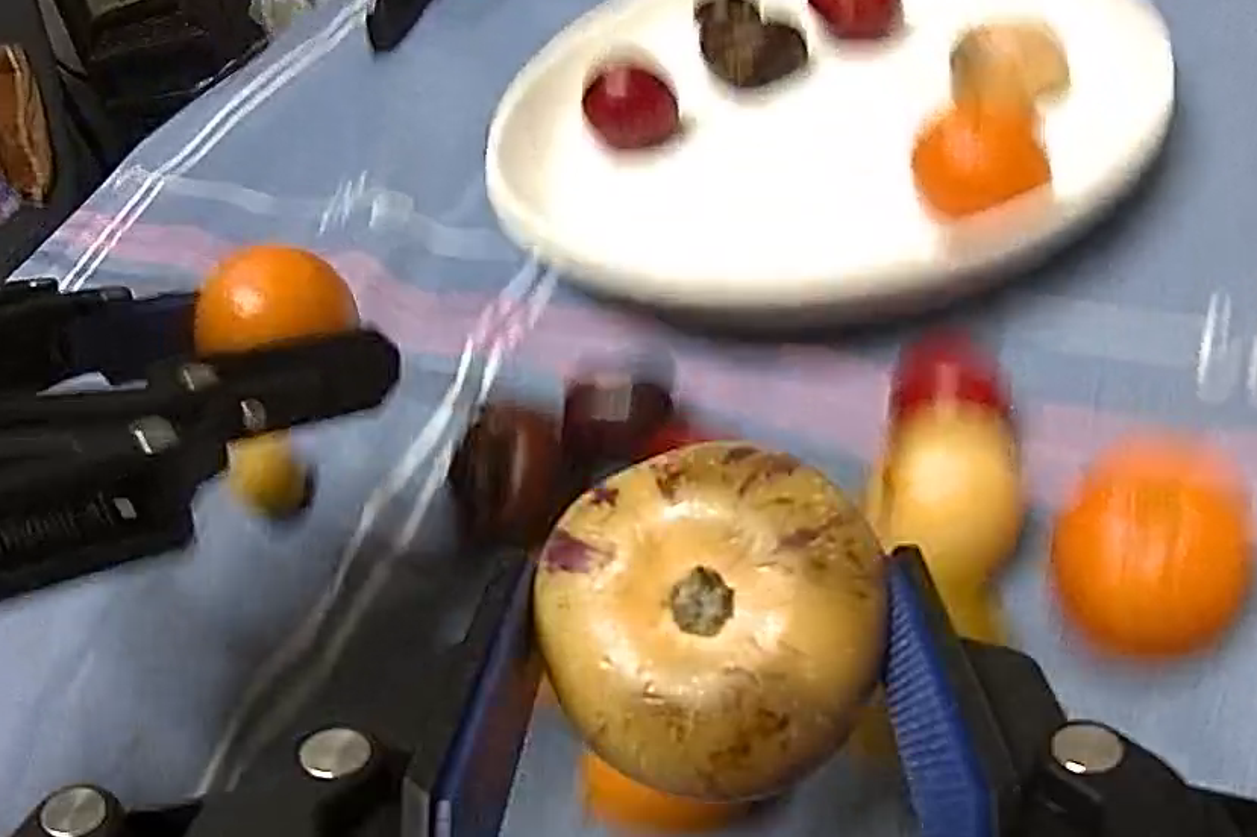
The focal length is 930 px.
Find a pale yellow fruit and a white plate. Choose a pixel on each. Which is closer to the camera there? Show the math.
Pale yellow fruit: pixel (707, 590), depth ≈ 10.5 cm
White plate: pixel (783, 199), depth ≈ 31.9 cm
Depths: 10.5 < 31.9
Closer to the camera: pale yellow fruit
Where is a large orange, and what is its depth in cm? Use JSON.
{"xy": [1153, 536], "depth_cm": 16.4}
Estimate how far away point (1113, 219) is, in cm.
27.4
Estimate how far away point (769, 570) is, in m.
0.106
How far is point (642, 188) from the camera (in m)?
0.343
